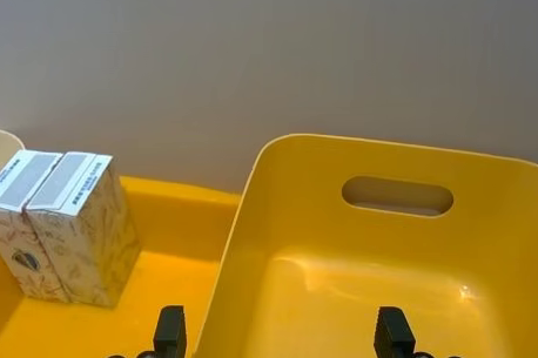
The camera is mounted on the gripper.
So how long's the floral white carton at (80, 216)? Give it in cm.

Best guess, 11.0 cm.

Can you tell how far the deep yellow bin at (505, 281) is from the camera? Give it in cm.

About 34.2 cm from the camera.

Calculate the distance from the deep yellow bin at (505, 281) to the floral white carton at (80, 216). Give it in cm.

Straight line: 30.3 cm.

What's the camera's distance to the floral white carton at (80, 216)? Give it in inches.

About 11.1 in from the camera.

